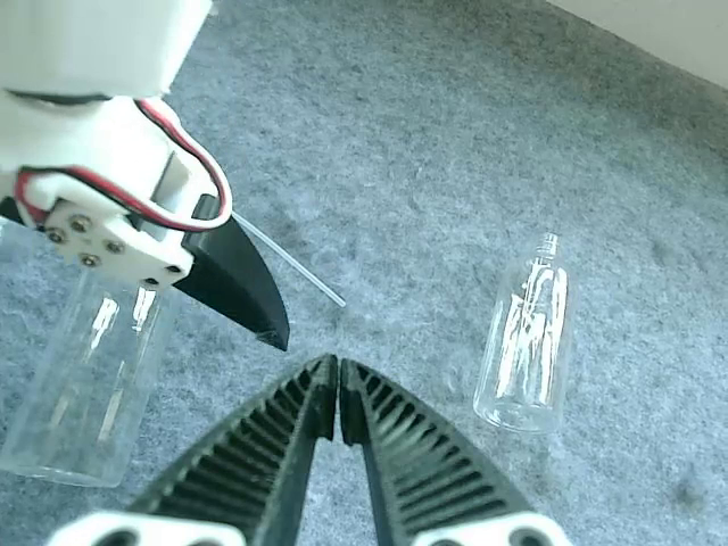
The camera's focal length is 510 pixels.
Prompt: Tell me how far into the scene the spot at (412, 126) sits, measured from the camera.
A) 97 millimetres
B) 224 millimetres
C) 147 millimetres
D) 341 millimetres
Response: D

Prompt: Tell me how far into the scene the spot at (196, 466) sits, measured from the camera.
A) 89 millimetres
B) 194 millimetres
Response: A

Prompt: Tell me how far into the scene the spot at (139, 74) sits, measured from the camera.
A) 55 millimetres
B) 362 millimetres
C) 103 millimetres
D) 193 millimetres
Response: C

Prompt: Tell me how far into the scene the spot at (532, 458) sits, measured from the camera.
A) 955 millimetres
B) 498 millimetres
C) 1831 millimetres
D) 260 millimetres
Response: D

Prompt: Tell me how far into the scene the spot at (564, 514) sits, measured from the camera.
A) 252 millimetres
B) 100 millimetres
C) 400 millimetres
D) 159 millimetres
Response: A

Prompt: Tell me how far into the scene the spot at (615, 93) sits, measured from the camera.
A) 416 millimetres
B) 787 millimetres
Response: A

